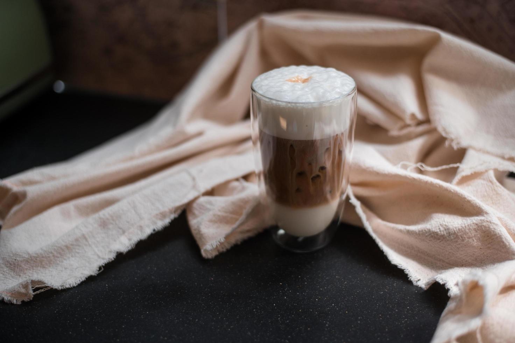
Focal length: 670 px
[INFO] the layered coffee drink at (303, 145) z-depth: 20in
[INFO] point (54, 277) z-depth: 21in
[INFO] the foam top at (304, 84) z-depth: 20in
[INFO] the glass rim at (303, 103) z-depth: 19in
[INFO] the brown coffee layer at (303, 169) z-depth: 20in
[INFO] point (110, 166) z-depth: 24in
